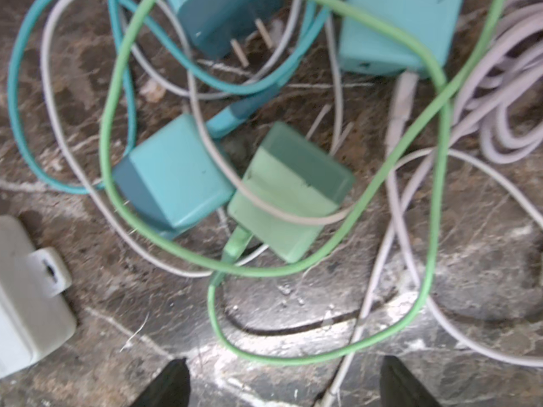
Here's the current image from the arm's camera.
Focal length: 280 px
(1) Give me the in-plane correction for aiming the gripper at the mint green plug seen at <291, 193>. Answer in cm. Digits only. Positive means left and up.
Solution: [-0.2, 4.2]
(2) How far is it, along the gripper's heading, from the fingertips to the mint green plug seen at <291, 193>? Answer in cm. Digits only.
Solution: 4.5
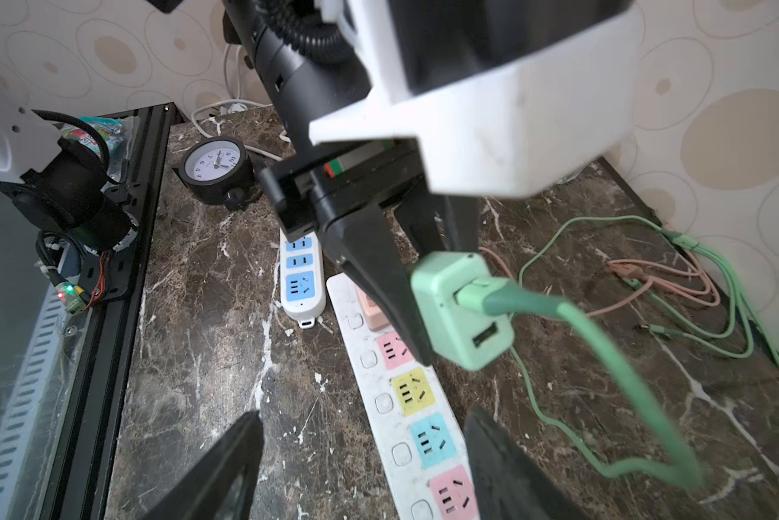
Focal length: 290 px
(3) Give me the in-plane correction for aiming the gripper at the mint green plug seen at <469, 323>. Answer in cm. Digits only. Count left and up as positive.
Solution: [-4.1, 1.7]
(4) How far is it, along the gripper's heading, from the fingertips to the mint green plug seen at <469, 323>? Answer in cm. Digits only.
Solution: 2.8
